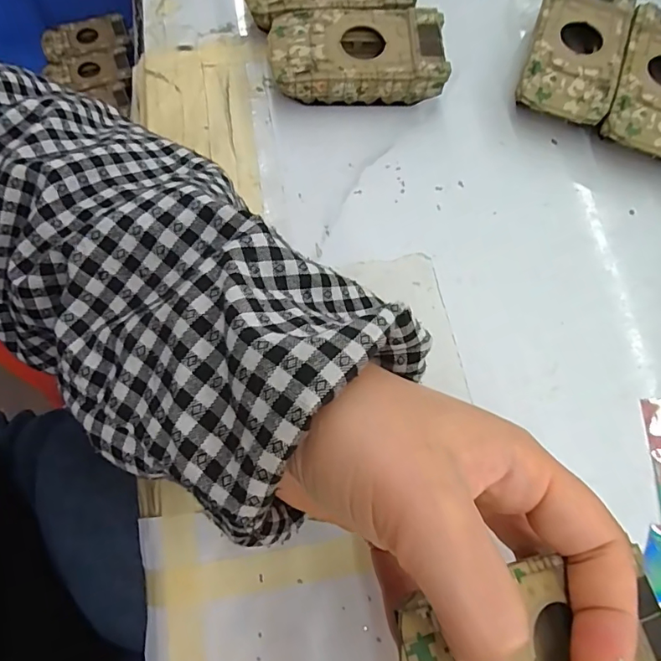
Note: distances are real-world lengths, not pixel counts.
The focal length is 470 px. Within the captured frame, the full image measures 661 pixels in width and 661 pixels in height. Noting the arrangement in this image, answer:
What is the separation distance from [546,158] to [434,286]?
10.8 centimetres

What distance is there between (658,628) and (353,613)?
0.353 ft

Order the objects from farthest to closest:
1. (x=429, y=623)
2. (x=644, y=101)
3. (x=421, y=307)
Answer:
1. (x=644, y=101)
2. (x=421, y=307)
3. (x=429, y=623)

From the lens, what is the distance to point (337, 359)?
12.4 centimetres

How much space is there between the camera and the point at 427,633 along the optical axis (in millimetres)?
127

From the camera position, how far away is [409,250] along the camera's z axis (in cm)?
25.8

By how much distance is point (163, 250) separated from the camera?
0.164 m

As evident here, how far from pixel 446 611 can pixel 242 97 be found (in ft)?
0.913

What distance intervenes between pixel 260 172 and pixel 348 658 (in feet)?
0.788

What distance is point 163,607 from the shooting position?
0.190 metres

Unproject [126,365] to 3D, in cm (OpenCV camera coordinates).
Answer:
(-6.5, 1.1, 14.7)

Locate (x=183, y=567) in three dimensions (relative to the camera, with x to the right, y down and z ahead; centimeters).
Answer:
(-6.4, 10.2, 19.5)

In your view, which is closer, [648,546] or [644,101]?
[648,546]

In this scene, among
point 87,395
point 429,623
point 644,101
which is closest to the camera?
point 429,623

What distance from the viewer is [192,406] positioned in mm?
134

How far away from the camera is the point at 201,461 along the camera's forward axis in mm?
131

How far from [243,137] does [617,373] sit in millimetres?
234

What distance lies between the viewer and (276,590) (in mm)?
195

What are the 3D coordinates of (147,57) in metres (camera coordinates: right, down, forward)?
(-0.108, -0.160, 0.288)

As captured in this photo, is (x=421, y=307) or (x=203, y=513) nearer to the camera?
(x=203, y=513)

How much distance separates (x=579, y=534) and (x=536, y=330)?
0.126 meters

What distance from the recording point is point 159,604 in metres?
0.191

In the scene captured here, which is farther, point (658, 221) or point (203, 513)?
point (658, 221)
